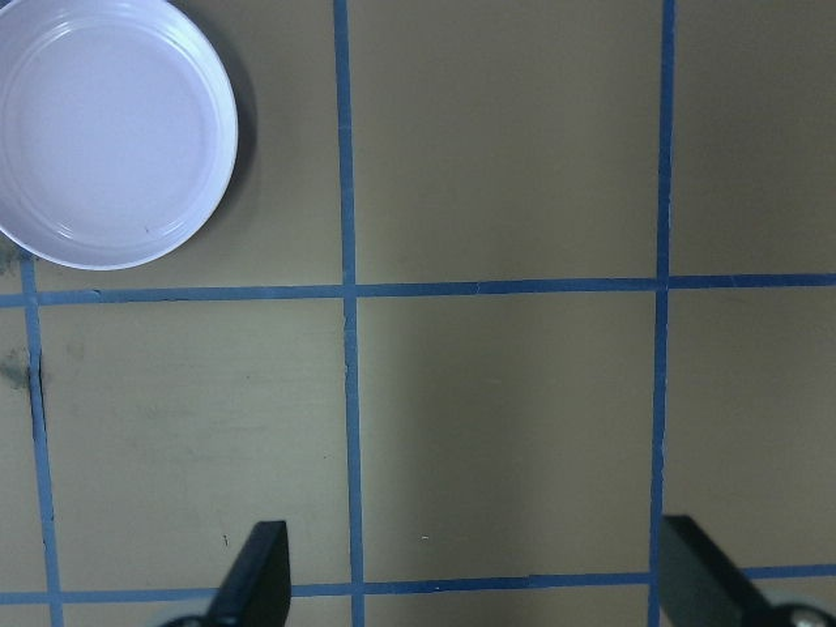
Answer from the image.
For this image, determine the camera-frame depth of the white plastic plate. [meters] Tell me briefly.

About 0.442m from the camera.

